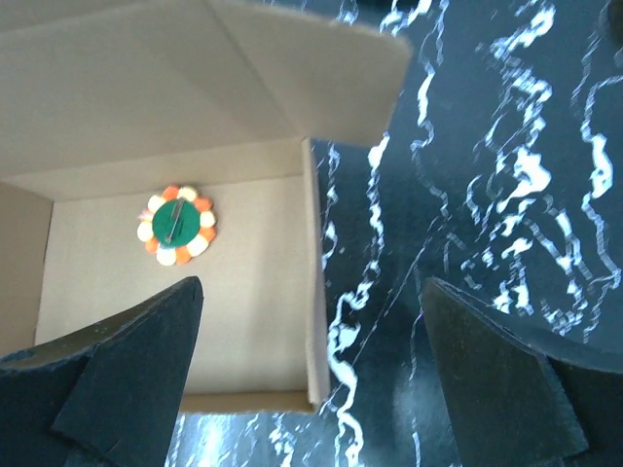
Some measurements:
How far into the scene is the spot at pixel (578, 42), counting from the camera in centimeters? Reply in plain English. Approximately 33.1 cm.
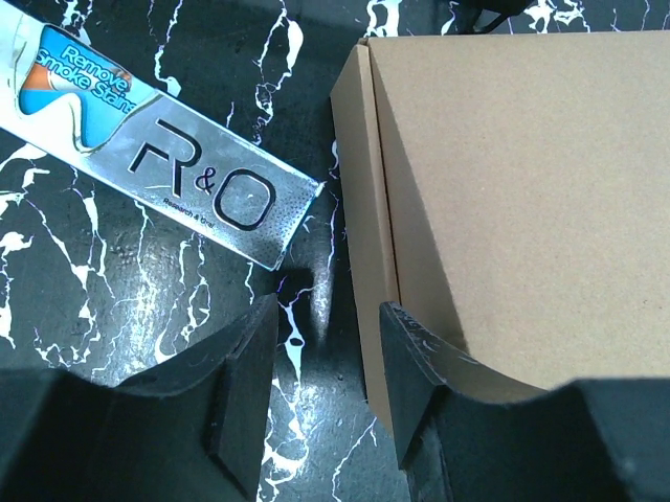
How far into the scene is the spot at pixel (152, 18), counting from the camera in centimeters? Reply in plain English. Approximately 20.9 cm.
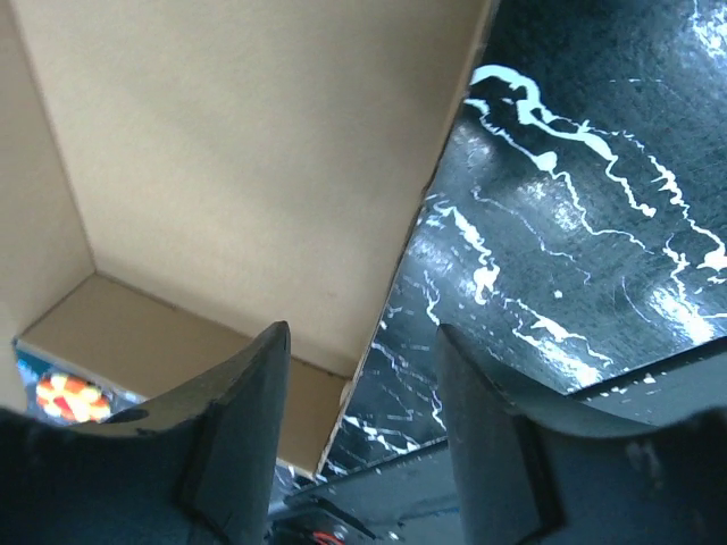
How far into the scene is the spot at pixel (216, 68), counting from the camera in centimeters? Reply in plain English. Approximately 16.3 cm.
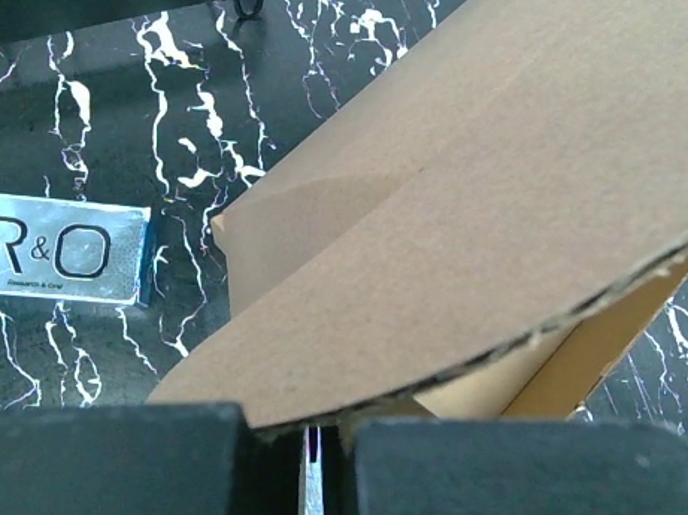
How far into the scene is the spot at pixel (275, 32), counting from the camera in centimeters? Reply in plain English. Approximately 34.8 cm.
